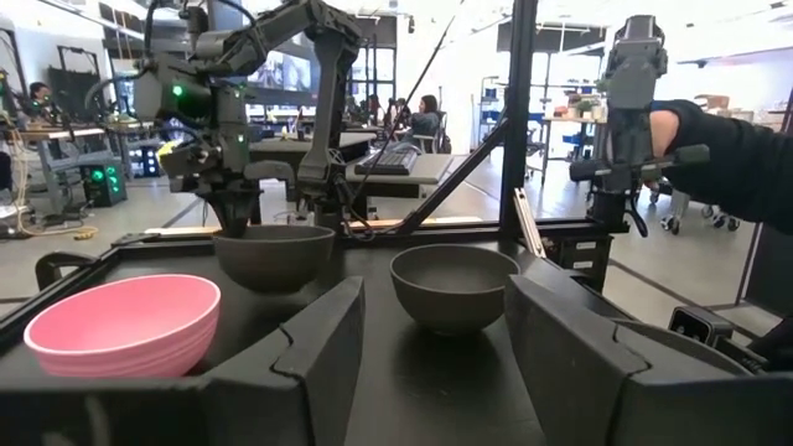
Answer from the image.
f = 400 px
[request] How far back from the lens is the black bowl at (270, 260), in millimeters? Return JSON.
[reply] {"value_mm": 490}
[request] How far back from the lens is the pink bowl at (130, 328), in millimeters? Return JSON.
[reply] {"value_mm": 418}
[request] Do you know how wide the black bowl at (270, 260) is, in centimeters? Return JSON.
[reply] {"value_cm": 13.7}
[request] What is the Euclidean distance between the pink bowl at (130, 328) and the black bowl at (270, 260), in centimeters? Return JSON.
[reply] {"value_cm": 15.9}
